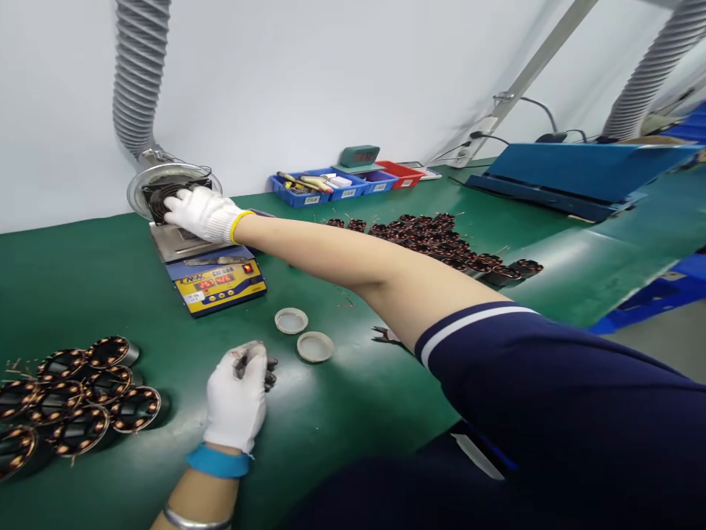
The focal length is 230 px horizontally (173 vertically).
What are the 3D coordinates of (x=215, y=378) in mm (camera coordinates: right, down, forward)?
(-144, 167, 216)

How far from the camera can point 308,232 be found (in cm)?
23.0

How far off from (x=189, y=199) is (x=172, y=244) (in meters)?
0.128

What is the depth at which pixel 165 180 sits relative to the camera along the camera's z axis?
1.029ft

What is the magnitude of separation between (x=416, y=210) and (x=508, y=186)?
1.209 feet

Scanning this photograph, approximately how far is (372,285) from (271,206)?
580mm

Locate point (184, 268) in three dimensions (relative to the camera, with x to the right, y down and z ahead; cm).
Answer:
(-25.8, 0.7, 29.9)

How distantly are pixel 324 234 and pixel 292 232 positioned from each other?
3.5 centimetres

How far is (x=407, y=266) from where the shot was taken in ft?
0.692

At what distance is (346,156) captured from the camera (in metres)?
0.848

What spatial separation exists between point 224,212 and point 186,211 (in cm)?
5.5

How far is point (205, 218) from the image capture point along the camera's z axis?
0.253 m

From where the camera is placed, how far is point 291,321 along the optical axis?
36.3cm

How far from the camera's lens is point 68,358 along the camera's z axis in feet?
0.627

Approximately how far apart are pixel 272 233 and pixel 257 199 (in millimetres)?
565

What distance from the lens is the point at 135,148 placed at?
1.170 ft

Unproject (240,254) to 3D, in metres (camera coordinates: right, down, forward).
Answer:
(-0.180, -0.024, 0.344)

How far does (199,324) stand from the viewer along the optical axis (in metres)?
0.322
